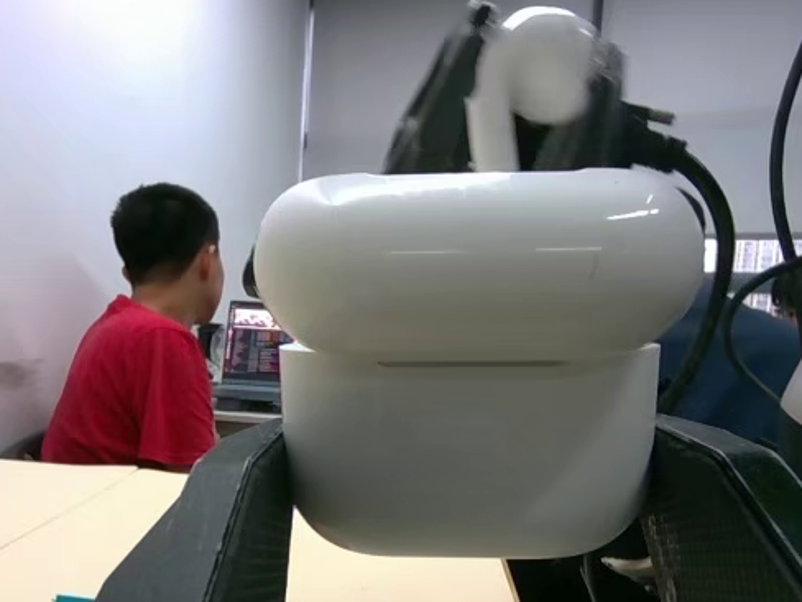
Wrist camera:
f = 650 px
(1) Is the case's width bigger than 2 cm? Answer yes or no.
Solution: Yes
